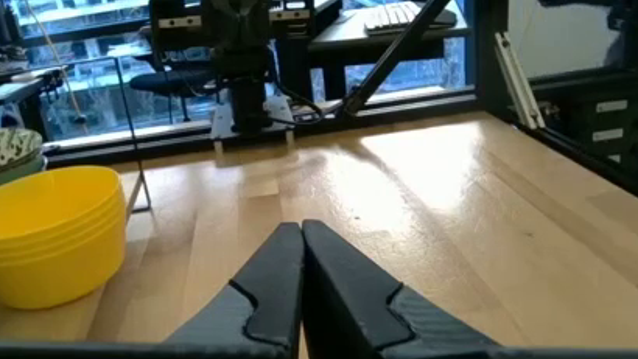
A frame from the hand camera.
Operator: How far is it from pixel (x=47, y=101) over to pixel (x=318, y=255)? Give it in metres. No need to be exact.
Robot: Approximately 2.46 metres
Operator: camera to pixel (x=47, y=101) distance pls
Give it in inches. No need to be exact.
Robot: Approximately 85 inches
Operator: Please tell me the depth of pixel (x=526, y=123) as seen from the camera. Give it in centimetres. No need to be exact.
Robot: Approximately 73 centimetres
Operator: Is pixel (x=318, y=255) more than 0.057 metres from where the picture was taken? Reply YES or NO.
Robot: YES
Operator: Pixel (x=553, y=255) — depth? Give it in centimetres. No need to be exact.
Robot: Approximately 46 centimetres
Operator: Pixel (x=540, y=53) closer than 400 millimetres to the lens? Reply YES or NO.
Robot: NO
